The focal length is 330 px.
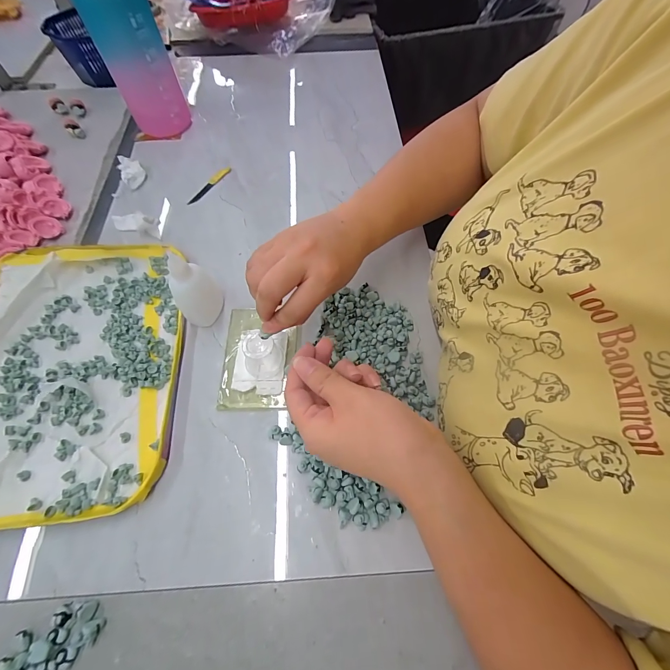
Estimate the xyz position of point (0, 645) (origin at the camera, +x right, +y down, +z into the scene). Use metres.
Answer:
(-0.228, 0.213, 0.223)

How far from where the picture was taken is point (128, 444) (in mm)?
283

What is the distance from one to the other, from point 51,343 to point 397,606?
0.385 metres

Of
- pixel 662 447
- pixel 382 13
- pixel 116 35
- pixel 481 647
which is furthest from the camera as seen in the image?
pixel 382 13

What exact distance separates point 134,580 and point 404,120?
111.0cm

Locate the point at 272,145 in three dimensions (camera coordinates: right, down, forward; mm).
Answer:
(-94, -282, 485)

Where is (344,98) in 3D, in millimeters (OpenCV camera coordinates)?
(16, -389, 537)

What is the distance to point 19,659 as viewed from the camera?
218 mm

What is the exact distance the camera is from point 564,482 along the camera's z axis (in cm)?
16.7

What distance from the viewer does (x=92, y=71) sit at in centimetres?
55.2

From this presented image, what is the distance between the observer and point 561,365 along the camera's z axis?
18.3cm

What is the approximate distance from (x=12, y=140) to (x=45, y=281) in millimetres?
282

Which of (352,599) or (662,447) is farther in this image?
(352,599)

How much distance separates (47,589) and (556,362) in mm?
383

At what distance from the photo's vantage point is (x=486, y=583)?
0.577ft

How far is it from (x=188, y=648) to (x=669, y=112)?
0.421 meters

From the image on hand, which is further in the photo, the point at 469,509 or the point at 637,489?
the point at 469,509

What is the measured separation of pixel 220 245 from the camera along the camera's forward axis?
15.41 inches

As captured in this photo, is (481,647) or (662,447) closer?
(662,447)

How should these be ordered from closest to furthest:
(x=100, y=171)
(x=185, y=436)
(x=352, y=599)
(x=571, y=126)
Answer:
(x=571, y=126), (x=352, y=599), (x=185, y=436), (x=100, y=171)

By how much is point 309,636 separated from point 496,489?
166mm

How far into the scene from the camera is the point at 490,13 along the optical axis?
1026mm

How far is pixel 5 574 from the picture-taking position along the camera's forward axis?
24.6cm
